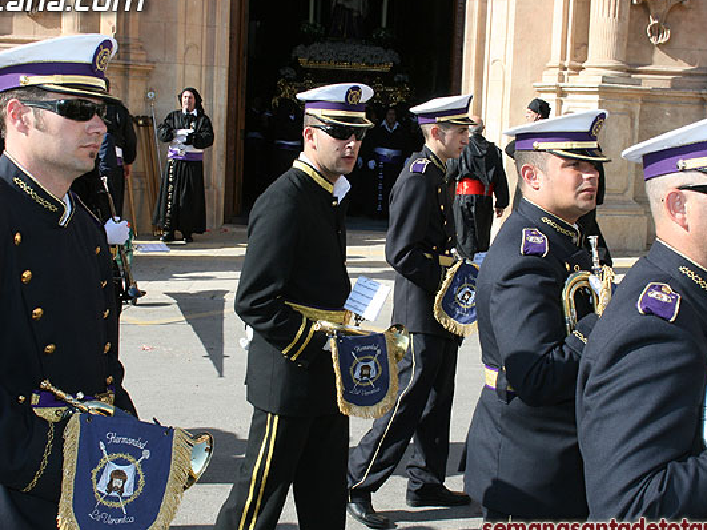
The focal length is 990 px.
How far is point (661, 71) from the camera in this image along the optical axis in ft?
42.2

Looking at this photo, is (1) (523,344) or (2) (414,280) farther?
(2) (414,280)

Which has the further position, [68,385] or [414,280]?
[414,280]

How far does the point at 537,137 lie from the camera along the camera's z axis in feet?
12.3

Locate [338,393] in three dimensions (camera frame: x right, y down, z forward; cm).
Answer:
(-6, 50, 388)

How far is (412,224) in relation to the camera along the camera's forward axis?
17.5 feet

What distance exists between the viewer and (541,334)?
3252 mm

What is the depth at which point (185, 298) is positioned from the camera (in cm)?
998

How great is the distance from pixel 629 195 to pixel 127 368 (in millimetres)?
7739

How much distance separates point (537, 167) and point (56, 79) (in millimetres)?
1827

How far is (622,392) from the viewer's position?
7.43 ft

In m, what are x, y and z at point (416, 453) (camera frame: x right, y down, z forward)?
(0.34, 1.03, 5.40)

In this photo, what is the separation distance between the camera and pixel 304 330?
3.86m

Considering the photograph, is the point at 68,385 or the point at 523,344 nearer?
the point at 68,385

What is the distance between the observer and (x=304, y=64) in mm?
17909

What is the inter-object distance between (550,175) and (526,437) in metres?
0.99

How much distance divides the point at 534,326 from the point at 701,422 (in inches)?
39.2

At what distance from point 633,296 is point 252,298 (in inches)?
70.9

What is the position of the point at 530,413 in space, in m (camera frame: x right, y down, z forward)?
(0.61, 0.51, 3.41)

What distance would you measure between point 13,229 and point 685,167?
5.76 feet

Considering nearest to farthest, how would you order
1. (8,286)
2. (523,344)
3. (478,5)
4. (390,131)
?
(8,286) < (523,344) < (478,5) < (390,131)

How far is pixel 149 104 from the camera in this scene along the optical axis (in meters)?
13.1

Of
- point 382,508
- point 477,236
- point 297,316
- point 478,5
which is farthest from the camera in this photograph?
point 478,5
